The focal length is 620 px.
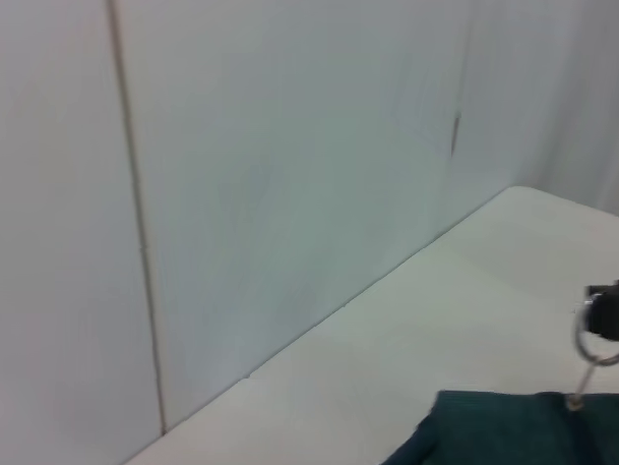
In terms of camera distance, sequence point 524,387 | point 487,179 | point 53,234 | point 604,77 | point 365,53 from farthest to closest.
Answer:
point 604,77
point 487,179
point 524,387
point 365,53
point 53,234

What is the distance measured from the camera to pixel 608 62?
3.163ft

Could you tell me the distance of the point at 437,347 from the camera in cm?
54.9

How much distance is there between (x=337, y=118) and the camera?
0.457 m

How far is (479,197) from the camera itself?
75.7 centimetres

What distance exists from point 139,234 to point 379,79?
0.231 metres

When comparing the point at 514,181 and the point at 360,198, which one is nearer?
the point at 360,198

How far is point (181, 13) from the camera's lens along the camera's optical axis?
0.317 meters

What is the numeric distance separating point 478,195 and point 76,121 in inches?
21.77

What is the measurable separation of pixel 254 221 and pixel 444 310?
250 millimetres

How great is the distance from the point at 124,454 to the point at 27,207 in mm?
205

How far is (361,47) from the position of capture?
44.7cm

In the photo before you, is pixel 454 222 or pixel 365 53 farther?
pixel 454 222

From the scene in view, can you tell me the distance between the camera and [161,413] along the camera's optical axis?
0.432 metres

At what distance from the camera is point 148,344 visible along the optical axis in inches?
15.55

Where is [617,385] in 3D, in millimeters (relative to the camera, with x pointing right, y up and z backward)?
(257, -128, -523)

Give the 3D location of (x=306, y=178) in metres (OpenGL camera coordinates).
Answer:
(-0.002, 0.040, -0.457)

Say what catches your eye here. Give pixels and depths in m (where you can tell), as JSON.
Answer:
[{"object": "pale wall", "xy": [295, 139], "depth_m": 0.428}, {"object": "blue bag", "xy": [498, 436]}]
